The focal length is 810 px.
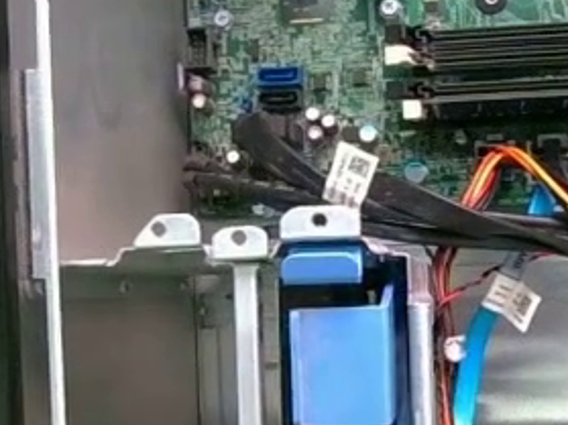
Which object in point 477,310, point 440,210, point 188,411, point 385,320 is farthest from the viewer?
point 188,411

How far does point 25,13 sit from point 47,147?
28 millimetres

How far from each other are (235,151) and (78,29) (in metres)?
0.083

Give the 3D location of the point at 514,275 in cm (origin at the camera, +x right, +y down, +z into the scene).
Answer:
(7.7, 2.1, 26.4)

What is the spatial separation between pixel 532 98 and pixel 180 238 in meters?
0.151

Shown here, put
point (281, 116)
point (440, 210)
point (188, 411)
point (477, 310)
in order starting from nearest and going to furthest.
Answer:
point (440, 210), point (477, 310), point (281, 116), point (188, 411)

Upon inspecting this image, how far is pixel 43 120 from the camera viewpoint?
0.180m

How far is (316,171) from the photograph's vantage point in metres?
0.255

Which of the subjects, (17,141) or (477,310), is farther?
(477,310)

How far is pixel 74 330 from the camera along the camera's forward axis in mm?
235

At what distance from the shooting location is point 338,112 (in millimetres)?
320

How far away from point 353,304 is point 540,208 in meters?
0.111

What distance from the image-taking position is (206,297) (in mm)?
341

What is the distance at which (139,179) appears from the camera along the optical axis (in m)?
0.284

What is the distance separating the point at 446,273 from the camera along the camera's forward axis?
0.261 m

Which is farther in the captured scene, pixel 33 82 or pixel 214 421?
pixel 214 421

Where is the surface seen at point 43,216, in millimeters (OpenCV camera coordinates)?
(-51, 1, 179)

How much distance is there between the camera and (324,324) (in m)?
0.173

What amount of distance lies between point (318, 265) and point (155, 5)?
17.3 centimetres

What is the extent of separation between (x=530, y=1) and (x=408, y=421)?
0.193 m

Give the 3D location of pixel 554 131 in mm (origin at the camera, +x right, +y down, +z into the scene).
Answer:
(102, -31, 298)

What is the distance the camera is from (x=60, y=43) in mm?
241

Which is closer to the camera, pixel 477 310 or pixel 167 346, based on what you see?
pixel 477 310
